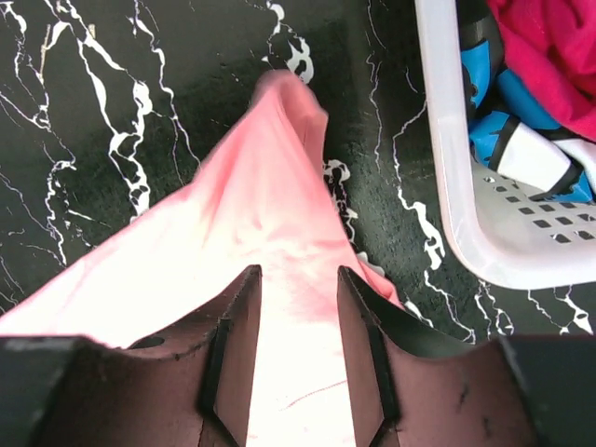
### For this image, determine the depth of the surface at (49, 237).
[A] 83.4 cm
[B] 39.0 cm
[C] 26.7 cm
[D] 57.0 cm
[C]

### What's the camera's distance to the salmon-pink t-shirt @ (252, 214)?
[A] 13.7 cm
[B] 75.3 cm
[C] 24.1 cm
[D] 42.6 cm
[C]

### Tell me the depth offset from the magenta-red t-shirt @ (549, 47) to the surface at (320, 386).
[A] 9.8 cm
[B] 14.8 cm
[B]

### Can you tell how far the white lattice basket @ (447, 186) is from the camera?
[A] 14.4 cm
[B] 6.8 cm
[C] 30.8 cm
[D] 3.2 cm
[A]

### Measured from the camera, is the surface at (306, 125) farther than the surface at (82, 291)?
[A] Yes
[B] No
[B]

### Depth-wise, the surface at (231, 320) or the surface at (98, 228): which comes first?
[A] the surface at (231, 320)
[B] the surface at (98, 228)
[A]

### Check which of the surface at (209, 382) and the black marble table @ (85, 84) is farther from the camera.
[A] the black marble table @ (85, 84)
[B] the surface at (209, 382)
[A]

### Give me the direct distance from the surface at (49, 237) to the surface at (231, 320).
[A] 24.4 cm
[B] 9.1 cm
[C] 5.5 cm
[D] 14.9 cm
[A]

